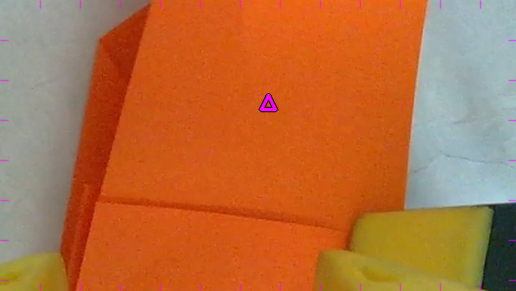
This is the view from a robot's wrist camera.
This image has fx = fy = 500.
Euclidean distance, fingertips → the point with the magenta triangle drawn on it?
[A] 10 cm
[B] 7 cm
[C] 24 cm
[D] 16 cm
[B] 7 cm
